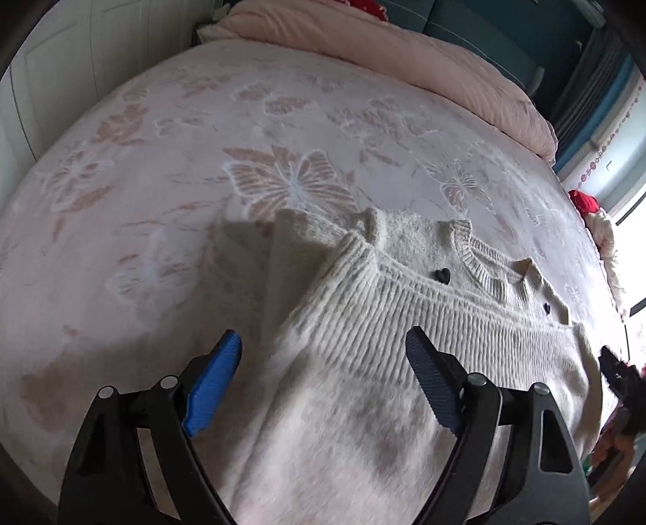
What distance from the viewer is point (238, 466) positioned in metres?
0.091

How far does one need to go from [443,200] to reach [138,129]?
0.405 metres

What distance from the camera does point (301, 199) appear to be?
0.222 m

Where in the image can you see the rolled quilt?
(404, 53)

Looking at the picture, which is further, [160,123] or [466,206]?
[466,206]

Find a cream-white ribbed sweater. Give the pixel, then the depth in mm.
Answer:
[404, 323], 167 mm

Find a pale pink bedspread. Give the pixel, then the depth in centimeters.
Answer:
[202, 162], 20.9 centimeters

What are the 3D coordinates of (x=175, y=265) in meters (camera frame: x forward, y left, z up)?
(0.155, 0.106, -0.003)

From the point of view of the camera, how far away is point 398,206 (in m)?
0.257

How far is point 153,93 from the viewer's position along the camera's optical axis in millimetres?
253

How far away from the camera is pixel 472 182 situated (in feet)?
1.166

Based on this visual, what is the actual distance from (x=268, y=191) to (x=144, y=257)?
0.401 ft

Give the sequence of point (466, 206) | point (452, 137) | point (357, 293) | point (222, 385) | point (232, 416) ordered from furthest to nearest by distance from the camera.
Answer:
point (452, 137) → point (466, 206) → point (357, 293) → point (232, 416) → point (222, 385)

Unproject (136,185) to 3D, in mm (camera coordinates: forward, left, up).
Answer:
(175, 174, 71)

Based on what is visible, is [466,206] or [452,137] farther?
[452,137]

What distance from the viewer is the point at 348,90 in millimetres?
408

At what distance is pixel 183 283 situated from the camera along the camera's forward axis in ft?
0.495

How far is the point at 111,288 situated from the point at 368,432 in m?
0.199

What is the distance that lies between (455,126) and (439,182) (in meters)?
0.343

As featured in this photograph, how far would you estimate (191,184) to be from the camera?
0.193 metres
